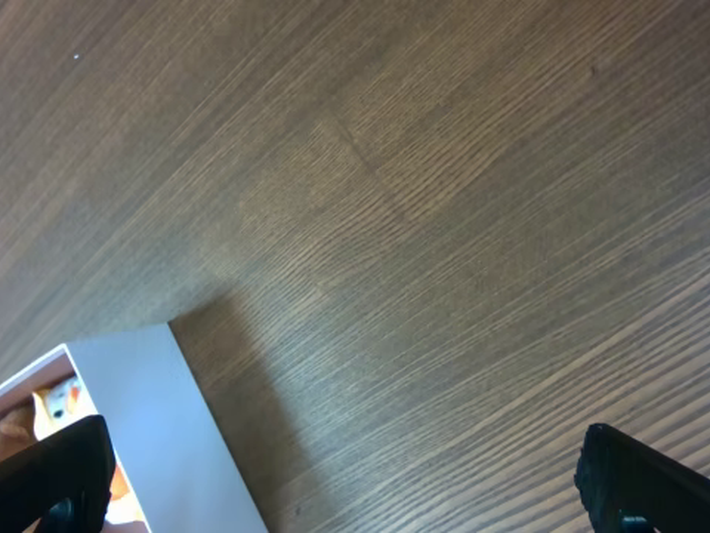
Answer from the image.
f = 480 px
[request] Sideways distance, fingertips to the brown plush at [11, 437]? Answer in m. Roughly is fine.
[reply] Close to 0.25 metres to the left.
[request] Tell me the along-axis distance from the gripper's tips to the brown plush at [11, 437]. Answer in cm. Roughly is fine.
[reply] 19 centimetres in the pointing direction.
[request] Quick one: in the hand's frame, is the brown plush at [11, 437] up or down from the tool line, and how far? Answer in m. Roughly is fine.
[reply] Go 0.19 metres down.
